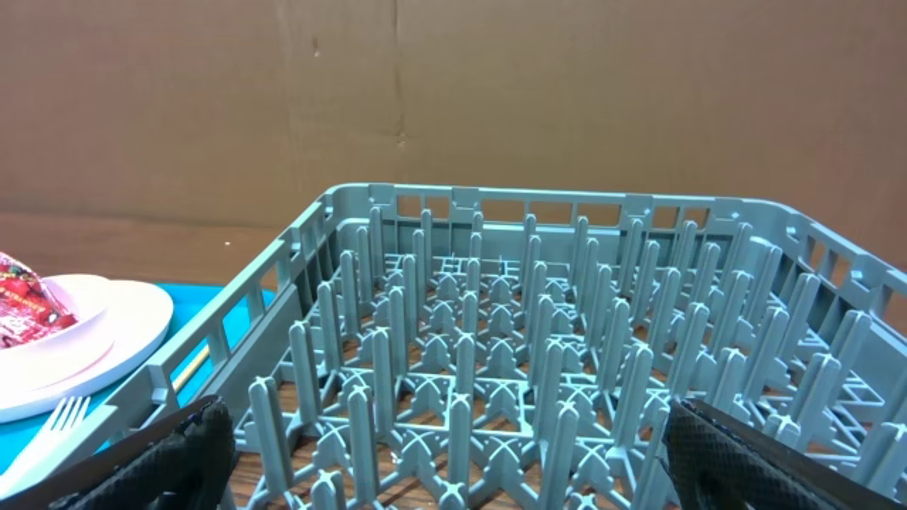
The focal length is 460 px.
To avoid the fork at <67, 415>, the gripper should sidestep right.
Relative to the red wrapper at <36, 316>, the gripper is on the right.
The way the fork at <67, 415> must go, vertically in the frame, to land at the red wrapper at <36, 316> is up.
